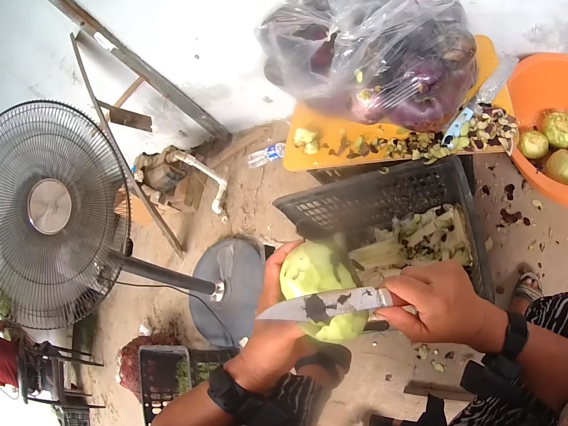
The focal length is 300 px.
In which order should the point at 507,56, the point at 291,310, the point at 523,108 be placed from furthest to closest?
the point at 523,108
the point at 507,56
the point at 291,310

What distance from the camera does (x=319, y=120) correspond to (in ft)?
2.48

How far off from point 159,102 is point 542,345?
1.48 metres

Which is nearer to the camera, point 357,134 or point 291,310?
point 291,310

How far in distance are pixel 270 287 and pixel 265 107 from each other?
1102 millimetres

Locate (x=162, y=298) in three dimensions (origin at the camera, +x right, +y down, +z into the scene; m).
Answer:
(-0.636, 0.424, 1.371)

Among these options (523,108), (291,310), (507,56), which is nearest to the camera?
(291,310)

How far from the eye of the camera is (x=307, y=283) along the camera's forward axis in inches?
10.03

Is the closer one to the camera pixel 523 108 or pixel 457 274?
pixel 457 274

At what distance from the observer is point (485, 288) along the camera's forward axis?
418mm

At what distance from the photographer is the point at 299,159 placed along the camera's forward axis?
0.75 meters

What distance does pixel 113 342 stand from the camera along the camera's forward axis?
1.49 metres

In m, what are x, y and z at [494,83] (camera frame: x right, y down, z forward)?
(0.472, -0.314, 0.506)

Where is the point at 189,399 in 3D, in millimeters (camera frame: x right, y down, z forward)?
(-113, 198, 263)

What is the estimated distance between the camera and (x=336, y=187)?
691 millimetres

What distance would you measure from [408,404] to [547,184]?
65.4 cm

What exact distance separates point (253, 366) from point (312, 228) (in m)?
0.62

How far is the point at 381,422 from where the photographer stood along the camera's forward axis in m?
0.41

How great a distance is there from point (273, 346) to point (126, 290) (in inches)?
67.66

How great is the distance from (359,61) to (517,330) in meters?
0.43

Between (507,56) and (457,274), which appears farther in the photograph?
(507,56)

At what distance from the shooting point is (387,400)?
0.63m

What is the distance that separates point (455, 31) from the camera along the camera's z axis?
16.16 inches
